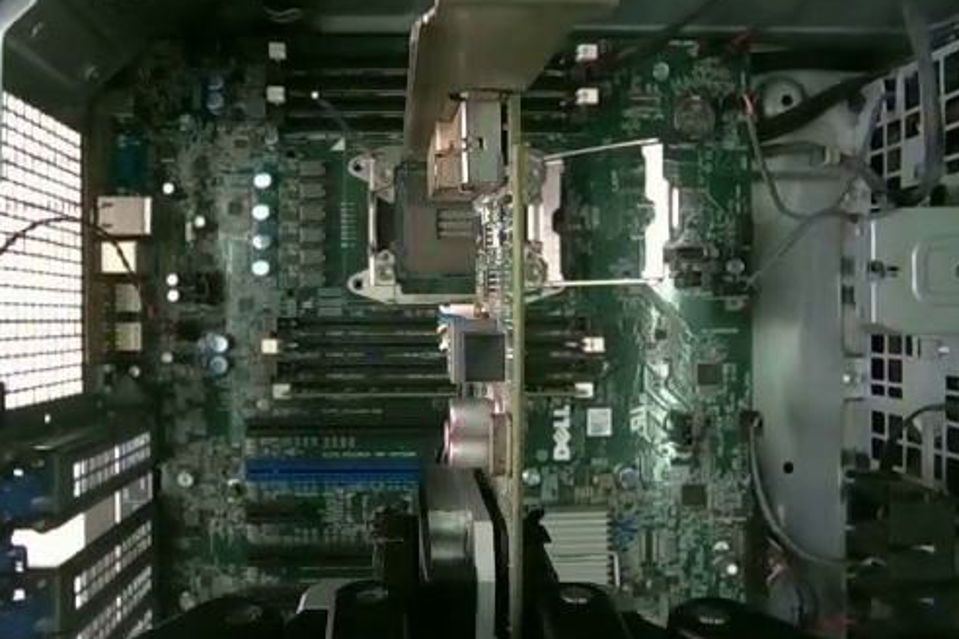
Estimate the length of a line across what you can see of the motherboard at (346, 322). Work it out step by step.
True size: about 30.3 cm
Edges: (106, 317), (749, 332)
Size in pixels = sqrt((749 - 106)^2 + (332 - 317)^2) = 643 px
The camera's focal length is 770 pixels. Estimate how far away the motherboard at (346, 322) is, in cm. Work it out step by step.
Depth = focal length * true size / size in pixels = 770 * 30.3 / 643 = 36.3 cm
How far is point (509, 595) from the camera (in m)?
0.118
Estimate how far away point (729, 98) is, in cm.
36.8
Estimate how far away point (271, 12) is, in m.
0.342
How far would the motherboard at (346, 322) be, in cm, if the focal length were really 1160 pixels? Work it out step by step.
Depth = focal length * true size / size in pixels = 1160 * 30.3 / 643 = 54.7 cm
